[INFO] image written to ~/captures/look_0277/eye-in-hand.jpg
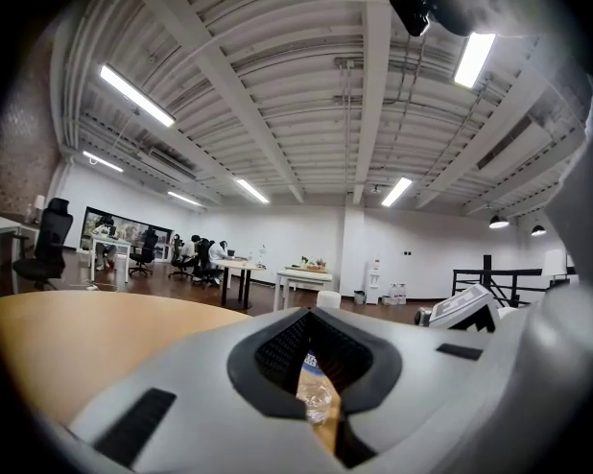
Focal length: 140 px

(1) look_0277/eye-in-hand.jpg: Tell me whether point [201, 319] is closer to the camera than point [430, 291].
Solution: yes
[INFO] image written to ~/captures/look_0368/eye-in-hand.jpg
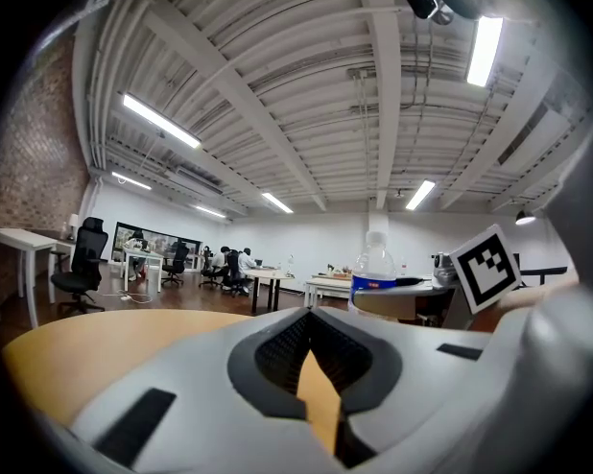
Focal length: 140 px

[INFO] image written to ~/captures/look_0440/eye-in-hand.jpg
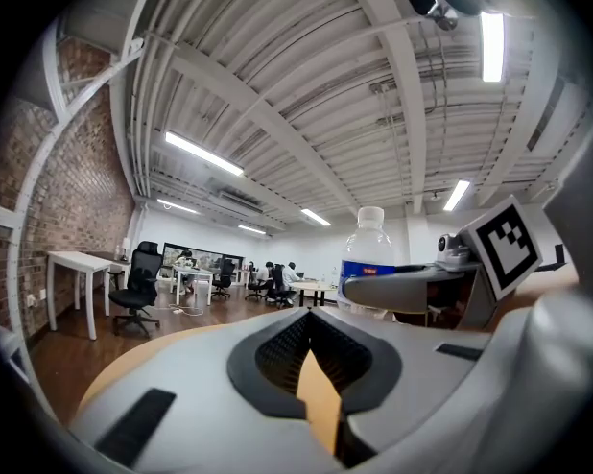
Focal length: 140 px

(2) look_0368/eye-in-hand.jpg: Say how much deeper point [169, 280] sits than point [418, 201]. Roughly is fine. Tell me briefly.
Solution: Taking point [418, 201] as the reference, point [169, 280] is farther away by 0.4 m.
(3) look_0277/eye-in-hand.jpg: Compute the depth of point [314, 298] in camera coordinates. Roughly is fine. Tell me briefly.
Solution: Point [314, 298] appears at a camera distance of 2.8 m.
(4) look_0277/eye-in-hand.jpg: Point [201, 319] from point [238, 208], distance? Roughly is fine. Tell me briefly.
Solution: The straight-line distance between point [201, 319] and point [238, 208] is 4.3 m.
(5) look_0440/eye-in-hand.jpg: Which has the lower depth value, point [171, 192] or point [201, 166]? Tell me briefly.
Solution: Depth-wise, of point [171, 192] and point [201, 166], the nearer is point [201, 166].
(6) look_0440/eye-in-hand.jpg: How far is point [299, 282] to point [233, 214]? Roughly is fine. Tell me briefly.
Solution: The distance from point [299, 282] to point [233, 214] is 3.0 m.
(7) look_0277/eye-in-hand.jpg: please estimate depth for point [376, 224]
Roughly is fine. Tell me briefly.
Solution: Looking through the camera, point [376, 224] is about 3.4 m away.
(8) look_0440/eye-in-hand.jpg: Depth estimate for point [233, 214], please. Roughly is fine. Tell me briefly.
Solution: Point [233, 214] appears at a camera distance of 4.4 m.
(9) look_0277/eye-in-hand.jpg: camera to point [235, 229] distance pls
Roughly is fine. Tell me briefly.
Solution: Point [235, 229] is at a depth of 4.1 m.
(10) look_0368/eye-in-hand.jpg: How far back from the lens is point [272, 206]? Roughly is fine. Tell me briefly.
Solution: The camera is separated from point [272, 206] by 4.1 m.
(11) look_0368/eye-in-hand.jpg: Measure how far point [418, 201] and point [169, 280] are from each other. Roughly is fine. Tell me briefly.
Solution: Between point [418, 201] and point [169, 280], the distance is 5.5 m.
